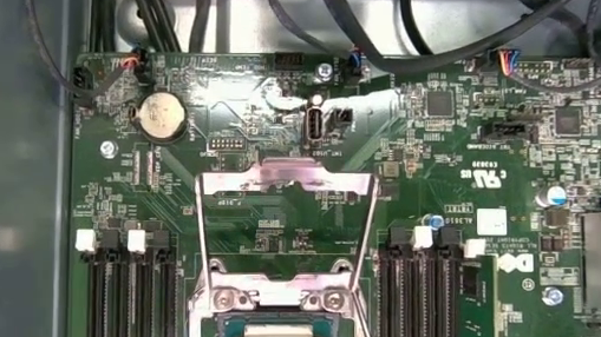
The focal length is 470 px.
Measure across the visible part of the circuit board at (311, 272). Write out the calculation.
Physical size ≈ 22.5 cm
Opposite edges: (70, 271), (584, 275)
Apparent size = √((584 − 70)² + (275 − 271)²) = 514 px
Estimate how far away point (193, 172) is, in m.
0.20
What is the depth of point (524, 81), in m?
0.20
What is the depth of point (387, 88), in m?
0.21
